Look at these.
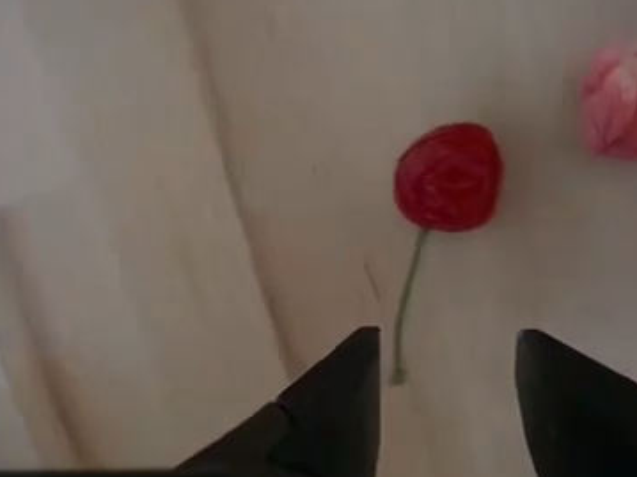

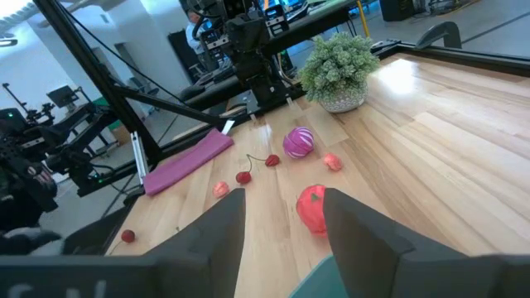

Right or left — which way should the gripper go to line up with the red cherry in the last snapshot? left
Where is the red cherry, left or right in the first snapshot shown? right
